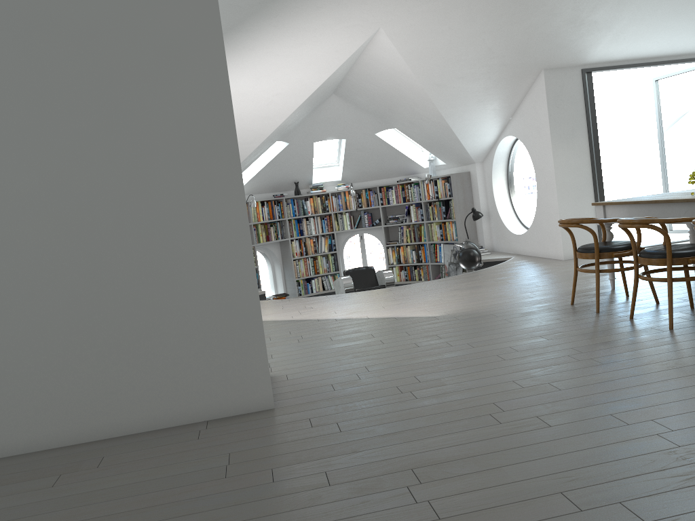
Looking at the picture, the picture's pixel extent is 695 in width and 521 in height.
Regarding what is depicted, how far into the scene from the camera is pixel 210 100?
320cm

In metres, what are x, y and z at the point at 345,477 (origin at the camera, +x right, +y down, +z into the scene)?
(-0.01, 0.93, 2.37)

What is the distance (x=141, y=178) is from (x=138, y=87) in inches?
18.5

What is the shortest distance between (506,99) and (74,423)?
6802 millimetres

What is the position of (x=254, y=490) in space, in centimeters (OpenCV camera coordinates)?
(-37, 97, 236)

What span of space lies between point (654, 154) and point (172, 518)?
34.4ft

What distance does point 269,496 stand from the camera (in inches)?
90.4

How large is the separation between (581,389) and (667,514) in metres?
1.18

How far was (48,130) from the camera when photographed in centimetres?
307

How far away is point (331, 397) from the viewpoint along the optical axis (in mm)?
3382

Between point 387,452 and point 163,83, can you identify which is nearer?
point 387,452

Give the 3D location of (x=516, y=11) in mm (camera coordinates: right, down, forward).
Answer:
(1825, -2486, 6484)

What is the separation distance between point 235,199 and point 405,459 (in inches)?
63.2

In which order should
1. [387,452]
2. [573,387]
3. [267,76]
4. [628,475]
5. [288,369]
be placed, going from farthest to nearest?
[267,76] → [288,369] → [573,387] → [387,452] → [628,475]

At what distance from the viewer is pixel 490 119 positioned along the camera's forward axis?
860cm

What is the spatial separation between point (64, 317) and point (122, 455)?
78 cm

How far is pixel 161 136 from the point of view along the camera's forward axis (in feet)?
10.4

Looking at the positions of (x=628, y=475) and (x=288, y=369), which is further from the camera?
(x=288, y=369)

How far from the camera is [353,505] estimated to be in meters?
2.14

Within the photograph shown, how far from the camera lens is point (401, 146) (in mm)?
10799

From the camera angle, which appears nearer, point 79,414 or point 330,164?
point 79,414

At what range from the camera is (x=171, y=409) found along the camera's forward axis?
3233 mm

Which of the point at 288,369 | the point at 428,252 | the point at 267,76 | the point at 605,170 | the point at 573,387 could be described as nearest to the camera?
the point at 573,387
